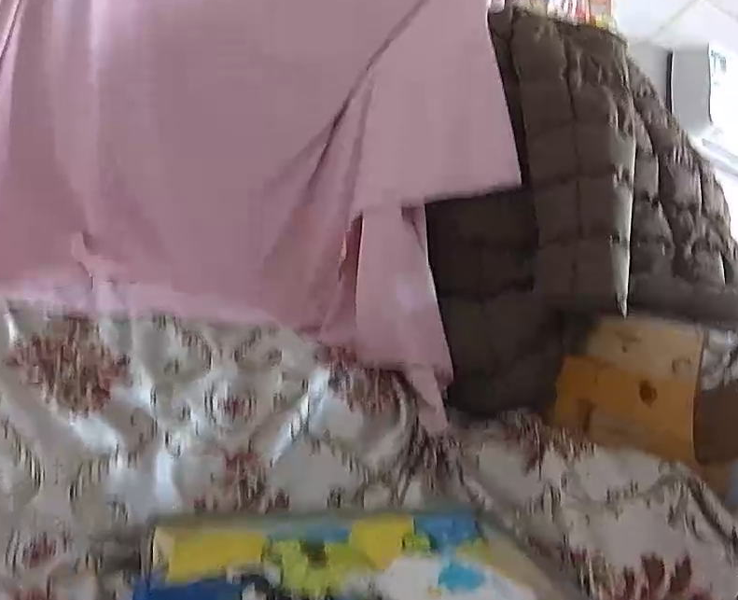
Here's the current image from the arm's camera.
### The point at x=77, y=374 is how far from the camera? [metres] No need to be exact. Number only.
0.77

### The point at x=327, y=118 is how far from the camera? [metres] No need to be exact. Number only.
1.27

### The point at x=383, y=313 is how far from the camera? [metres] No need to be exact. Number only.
1.00

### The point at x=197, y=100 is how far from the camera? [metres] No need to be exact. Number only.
1.18

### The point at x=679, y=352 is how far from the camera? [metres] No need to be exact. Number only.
0.83

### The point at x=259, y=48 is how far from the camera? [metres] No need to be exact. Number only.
1.23

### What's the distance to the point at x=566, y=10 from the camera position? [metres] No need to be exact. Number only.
1.56

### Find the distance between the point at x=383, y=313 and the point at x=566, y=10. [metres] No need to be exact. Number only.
1.04

